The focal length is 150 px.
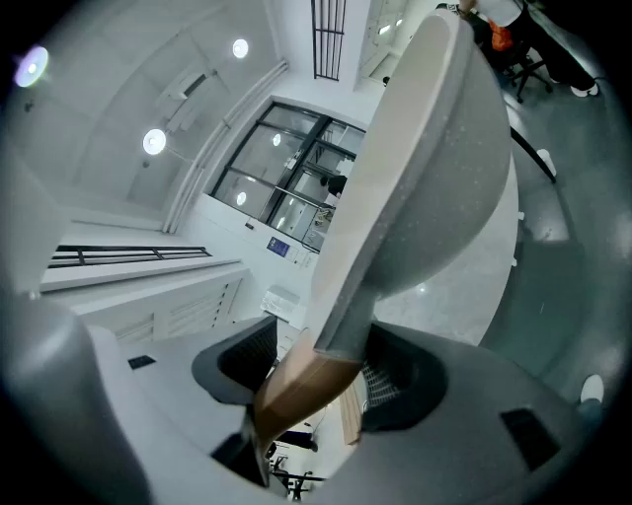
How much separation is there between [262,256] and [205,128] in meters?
3.783

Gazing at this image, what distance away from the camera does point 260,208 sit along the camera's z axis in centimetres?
327.2

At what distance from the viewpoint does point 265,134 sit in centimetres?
326.3

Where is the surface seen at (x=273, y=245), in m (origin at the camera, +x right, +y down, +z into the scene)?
(-0.870, -0.075, 2.974)

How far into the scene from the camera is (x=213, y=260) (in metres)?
2.184

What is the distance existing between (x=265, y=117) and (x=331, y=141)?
6.790 feet

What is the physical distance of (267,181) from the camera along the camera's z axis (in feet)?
10.633

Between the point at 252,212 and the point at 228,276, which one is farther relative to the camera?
the point at 252,212

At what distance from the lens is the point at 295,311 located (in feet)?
8.496

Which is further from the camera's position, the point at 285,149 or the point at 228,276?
the point at 285,149

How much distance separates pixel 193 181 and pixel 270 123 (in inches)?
96.76

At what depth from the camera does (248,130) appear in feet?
10.472

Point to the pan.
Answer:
[434,178]

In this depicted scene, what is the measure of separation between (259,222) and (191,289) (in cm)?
186.9

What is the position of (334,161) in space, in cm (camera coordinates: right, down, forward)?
(43.1, -204.4, 317.8)

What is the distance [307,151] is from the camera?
124.68 inches

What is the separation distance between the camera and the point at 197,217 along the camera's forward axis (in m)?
3.018
